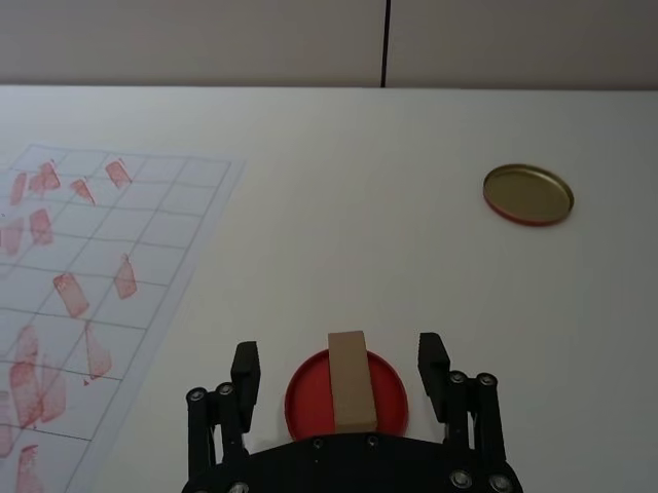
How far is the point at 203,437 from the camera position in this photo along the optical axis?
0.135m

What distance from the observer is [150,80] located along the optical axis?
1.431 feet

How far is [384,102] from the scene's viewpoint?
400 mm

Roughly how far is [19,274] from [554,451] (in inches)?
13.76

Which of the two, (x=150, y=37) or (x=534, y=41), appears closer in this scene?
(x=534, y=41)

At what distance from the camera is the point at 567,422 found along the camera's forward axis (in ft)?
0.697

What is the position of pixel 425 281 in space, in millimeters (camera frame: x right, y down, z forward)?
(66, 24, 272)

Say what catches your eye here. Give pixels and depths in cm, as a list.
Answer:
- flat gold round disc (528, 192): 31.8 cm
- stamp (351, 381): 19.1 cm

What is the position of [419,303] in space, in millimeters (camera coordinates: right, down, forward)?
(60, 37, 261)

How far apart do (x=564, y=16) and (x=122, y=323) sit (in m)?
0.440

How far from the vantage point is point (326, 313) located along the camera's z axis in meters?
0.258

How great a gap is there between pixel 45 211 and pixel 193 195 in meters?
0.116

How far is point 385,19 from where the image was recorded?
37.4 centimetres

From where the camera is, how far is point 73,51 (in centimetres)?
41.9

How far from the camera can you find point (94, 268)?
281 millimetres

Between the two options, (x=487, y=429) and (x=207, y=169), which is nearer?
(x=487, y=429)

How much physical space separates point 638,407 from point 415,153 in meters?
0.235

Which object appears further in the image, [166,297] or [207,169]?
[207,169]
